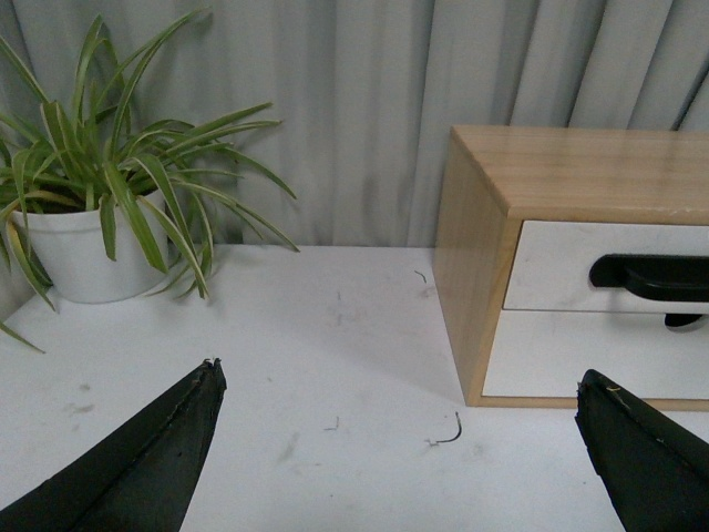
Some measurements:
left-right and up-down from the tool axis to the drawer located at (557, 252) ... right 0.145 m, then down 0.084 m
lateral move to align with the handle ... right 0.218 m
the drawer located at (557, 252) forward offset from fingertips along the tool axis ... 0.218 m
